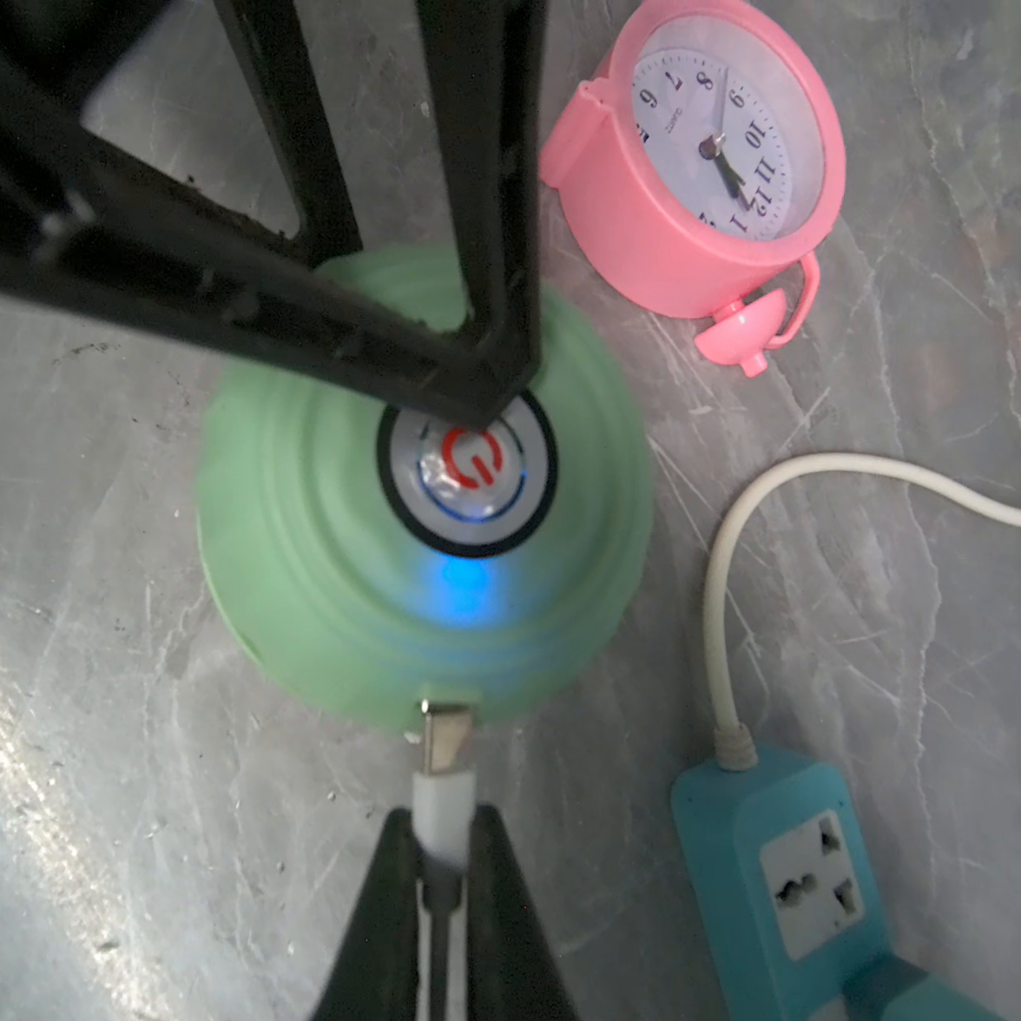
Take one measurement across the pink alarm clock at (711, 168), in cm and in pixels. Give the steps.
Real size ≈ 9.6 cm
Endpoints: (594, 79), (814, 246)
Apparent size = √((814 − 594)² + (246 − 79)²) = 276 px
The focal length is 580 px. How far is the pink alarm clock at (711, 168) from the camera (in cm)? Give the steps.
Distance = focal length × real size / apparent size = 580 × 9.6 / 276 = 20.2 cm
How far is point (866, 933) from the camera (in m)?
0.190
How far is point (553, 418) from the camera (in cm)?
9.6
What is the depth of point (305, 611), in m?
0.088
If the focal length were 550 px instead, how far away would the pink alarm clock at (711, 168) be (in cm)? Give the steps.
Distance = focal length × real size / apparent size = 550 × 9.6 / 276 = 19.1 cm
